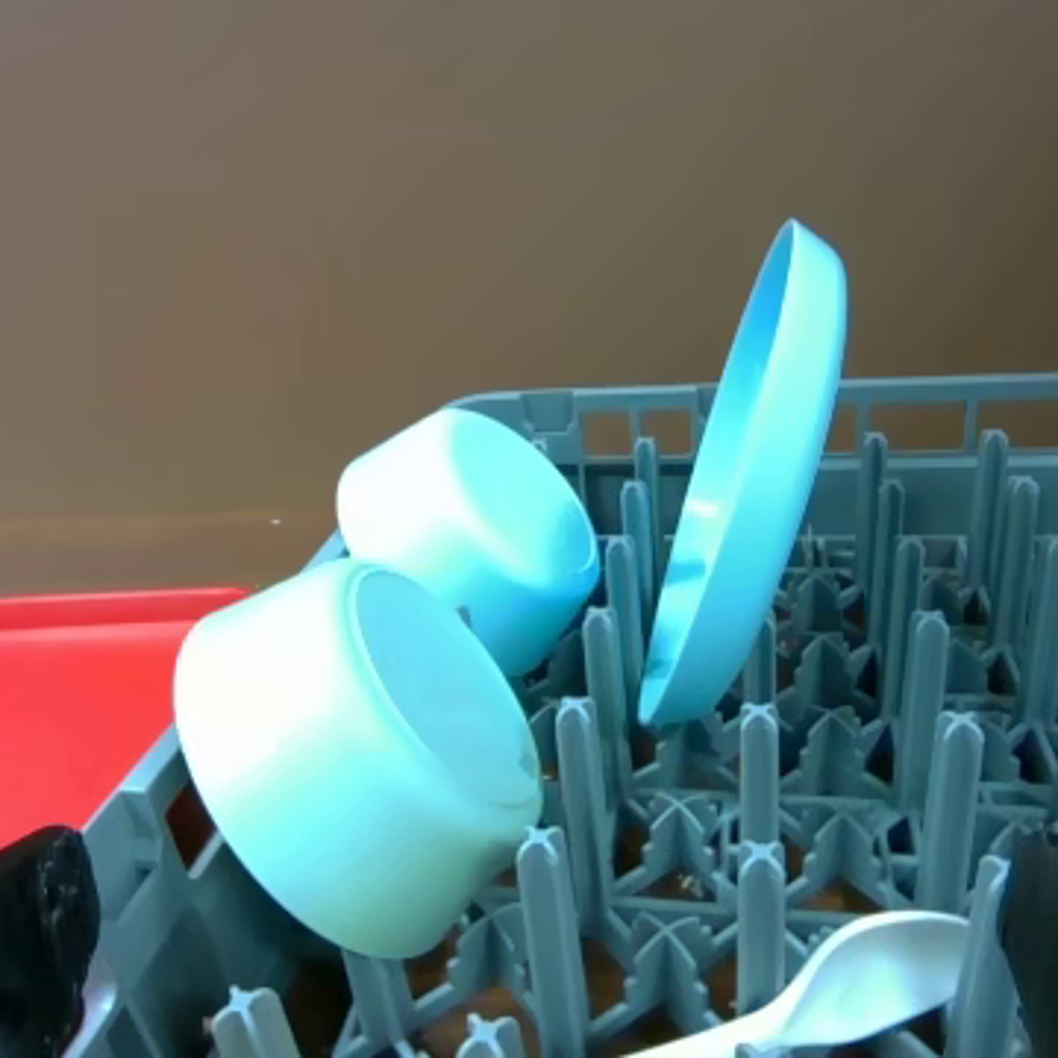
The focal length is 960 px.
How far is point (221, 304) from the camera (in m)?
0.609
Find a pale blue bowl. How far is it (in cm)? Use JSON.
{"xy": [765, 439], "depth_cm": 26.8}
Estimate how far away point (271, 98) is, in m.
0.552
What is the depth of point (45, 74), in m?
0.561
